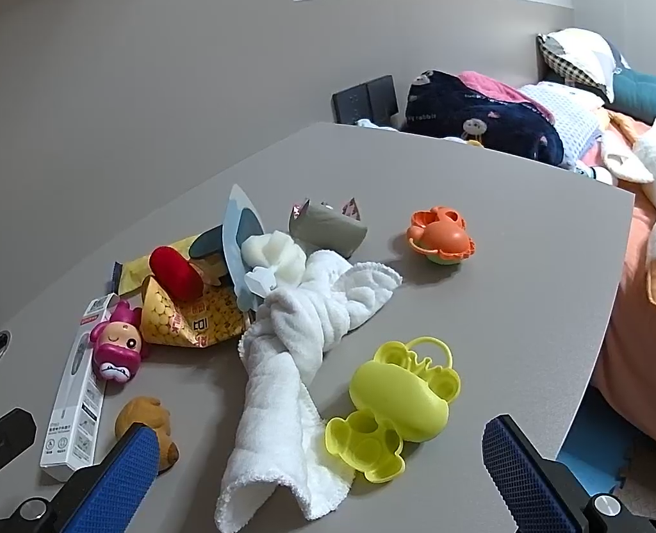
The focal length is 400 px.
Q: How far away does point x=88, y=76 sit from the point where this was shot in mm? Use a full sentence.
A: Looking through the camera, point x=88, y=76 is about 343 mm away.
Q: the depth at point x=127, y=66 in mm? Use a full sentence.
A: The depth of point x=127, y=66 is 374 mm.
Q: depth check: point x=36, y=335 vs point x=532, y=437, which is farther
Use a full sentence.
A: Comparing point x=36, y=335 with point x=532, y=437, the object at greater depth is point x=36, y=335.
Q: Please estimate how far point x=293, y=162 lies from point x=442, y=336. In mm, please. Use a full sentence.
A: Measured in 3D, the distance from point x=293, y=162 to point x=442, y=336 is 341 mm.
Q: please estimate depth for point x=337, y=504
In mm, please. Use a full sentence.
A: From the lens, point x=337, y=504 is about 165 mm away.
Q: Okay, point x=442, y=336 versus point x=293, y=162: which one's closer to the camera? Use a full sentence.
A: Looking at point x=442, y=336 and point x=293, y=162, the camera sits closer to point x=442, y=336.
